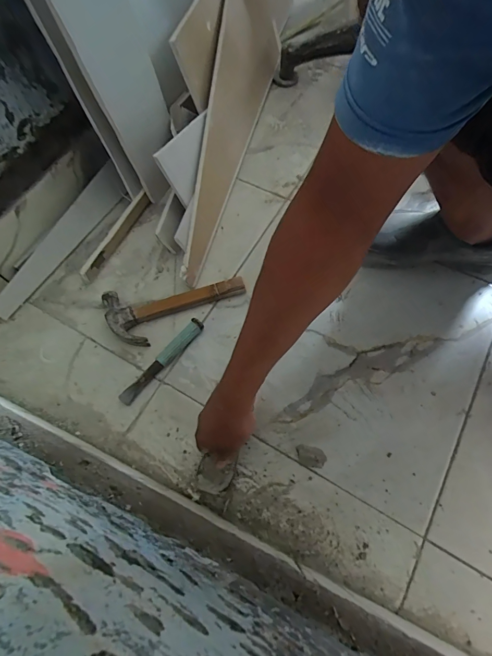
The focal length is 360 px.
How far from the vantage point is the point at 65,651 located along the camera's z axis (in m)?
0.099

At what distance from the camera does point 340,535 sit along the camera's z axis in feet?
1.466

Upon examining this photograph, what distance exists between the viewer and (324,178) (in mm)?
310

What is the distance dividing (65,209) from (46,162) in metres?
0.079

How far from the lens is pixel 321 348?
545 mm

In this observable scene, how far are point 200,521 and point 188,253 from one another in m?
0.386

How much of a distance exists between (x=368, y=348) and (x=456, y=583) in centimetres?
30.6

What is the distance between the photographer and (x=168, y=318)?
572mm

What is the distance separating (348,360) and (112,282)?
1.336 ft

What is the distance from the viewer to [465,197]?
0.453 m

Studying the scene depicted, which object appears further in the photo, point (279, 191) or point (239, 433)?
point (279, 191)

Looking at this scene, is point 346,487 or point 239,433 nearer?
point 239,433

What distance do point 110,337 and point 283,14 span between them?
90.7 centimetres

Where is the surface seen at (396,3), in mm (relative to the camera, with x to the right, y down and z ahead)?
(82, -178, 195)

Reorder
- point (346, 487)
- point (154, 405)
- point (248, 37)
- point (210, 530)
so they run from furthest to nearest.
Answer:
point (248, 37) → point (154, 405) → point (346, 487) → point (210, 530)

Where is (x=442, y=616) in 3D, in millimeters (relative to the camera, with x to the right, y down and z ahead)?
(228, 335, 414)

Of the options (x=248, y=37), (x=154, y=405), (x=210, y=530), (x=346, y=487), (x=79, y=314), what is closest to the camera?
(x=210, y=530)

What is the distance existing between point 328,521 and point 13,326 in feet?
1.857

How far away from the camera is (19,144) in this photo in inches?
21.01

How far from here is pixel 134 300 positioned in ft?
1.955

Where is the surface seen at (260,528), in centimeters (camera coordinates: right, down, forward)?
(1.9, 25.3, 45.0)

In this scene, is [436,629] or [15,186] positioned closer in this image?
[436,629]

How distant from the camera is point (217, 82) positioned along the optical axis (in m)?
0.589
